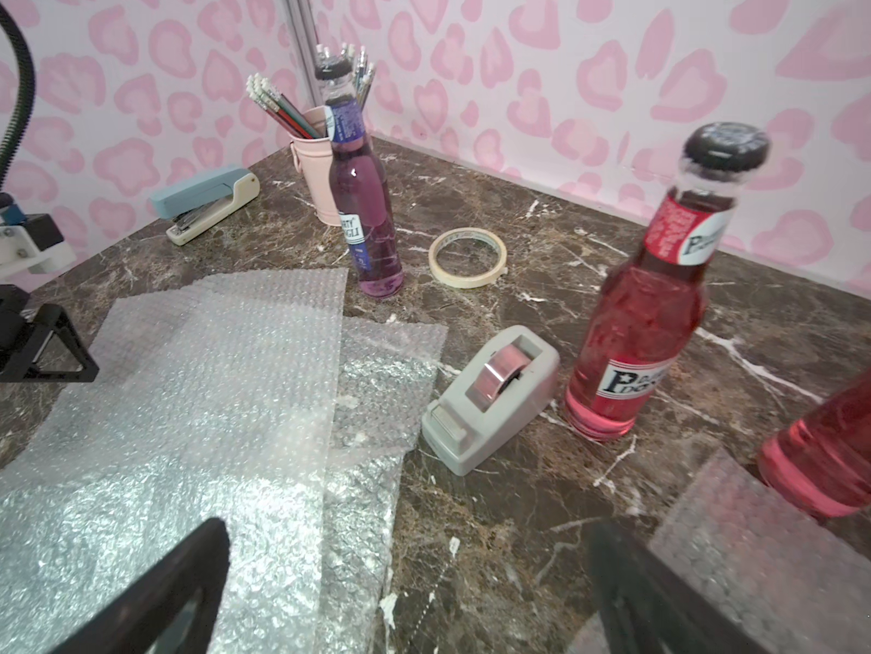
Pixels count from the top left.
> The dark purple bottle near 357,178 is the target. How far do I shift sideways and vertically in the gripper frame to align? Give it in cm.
It's 4.6 cm left and 5.5 cm up in the gripper's frame.
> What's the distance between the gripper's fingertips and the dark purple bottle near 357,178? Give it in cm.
28.7 cm away.
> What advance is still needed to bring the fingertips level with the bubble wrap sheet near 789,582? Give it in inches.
The bubble wrap sheet near 789,582: 2.9 in.
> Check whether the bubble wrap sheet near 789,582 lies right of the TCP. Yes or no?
yes
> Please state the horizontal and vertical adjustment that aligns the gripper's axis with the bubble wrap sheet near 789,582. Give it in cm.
In the end effector's frame, pointing the fingers straight at the bubble wrap sheet near 789,582 calls for a shift of 23.4 cm right and 14.2 cm down.
